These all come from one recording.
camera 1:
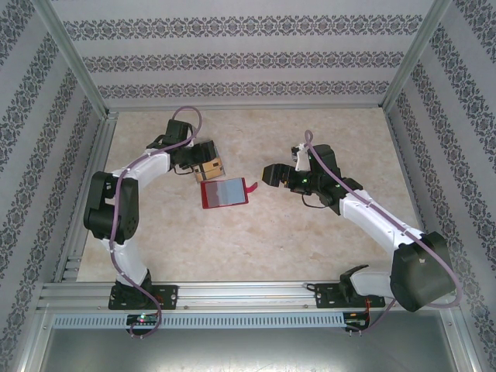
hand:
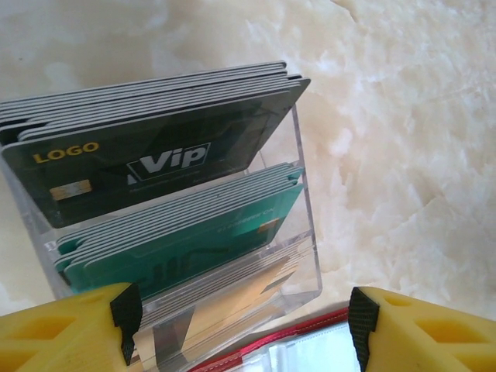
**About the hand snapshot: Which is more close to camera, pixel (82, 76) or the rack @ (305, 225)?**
Pixel (82, 76).

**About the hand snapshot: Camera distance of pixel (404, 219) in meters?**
0.249 meters.

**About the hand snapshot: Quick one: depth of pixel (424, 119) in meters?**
0.268 meters.

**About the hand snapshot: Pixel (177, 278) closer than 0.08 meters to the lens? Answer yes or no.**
No.

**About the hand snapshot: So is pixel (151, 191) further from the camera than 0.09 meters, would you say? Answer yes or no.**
Yes.

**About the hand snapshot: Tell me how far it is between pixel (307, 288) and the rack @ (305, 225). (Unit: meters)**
0.042 meters.

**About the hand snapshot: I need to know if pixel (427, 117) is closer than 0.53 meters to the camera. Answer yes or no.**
Yes.

